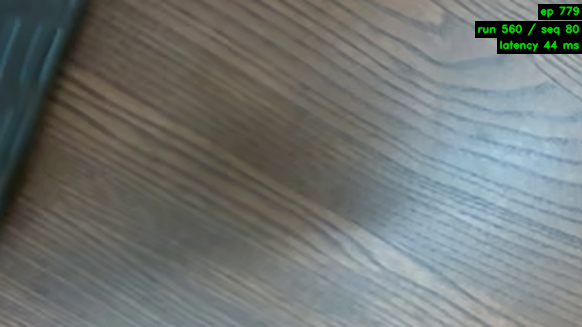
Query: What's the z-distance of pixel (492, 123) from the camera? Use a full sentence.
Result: The distance between the camera and pixel (492, 123) comes out to 324mm.
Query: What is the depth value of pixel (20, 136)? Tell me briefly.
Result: The camera sees pixel (20, 136) at a depth of 320mm.
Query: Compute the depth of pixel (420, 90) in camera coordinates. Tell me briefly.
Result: The camera depth at pixel (420, 90) is 326mm.
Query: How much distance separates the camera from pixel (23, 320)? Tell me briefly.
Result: Pixel (23, 320) is at a depth of 353mm.
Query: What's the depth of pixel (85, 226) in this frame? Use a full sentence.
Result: The distance between the camera and pixel (85, 226) comes out to 346mm.
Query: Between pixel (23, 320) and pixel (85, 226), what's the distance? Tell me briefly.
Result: The estimated distance from pixel (85, 226) to pixel (23, 320) is 60mm.
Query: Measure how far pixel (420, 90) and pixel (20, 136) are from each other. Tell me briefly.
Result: The real-world distance between pixel (420, 90) and pixel (20, 136) is approximately 194mm.
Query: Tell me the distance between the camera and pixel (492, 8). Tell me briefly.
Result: The estimated depth of pixel (492, 8) from the camera is 320mm.
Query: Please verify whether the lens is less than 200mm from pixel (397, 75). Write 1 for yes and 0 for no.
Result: 0
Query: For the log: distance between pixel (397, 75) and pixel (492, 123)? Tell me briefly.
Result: From pixel (397, 75) to pixel (492, 123) it is 58mm.
